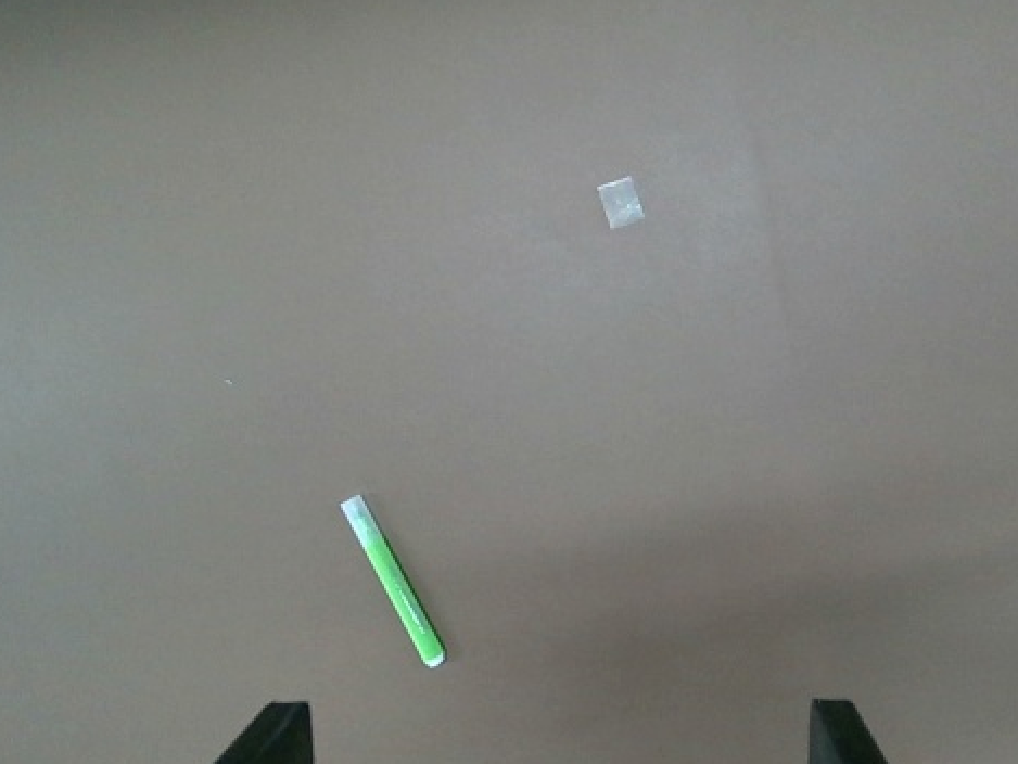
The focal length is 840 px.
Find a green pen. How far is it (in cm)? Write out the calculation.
Location: (393, 580)
Edges: (350, 497), (438, 665)
Apparent size = √((438 − 350)² + (665 − 497)²) = 190 px
Physical size ≈ 13.2 cm
Depth = focal length × physical size / apparent size = 840 × 13.2 / 190 = 58.4 cm
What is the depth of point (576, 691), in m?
0.589
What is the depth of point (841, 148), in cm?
54.8
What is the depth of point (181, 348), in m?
0.590
